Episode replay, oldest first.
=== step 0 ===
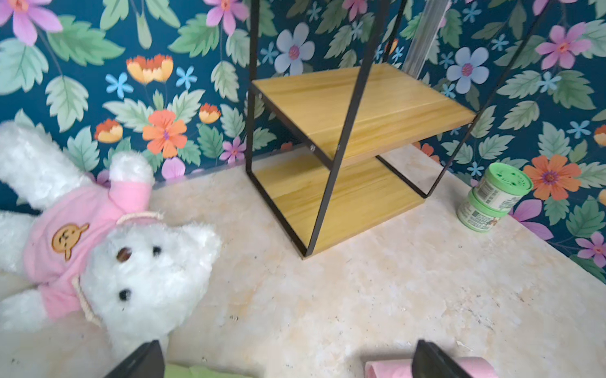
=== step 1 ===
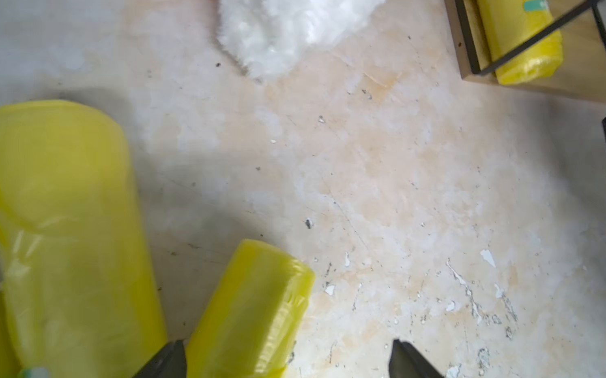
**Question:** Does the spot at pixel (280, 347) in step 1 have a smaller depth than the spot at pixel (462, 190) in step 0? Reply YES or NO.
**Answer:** YES

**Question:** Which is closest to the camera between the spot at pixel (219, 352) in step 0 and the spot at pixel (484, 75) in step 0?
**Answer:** spot at pixel (219, 352) in step 0

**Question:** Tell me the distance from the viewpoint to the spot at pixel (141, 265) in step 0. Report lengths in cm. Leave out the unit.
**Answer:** 25.9

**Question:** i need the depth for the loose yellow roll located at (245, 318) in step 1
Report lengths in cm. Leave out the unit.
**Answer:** 12.5

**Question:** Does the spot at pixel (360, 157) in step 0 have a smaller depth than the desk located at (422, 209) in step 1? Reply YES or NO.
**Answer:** NO

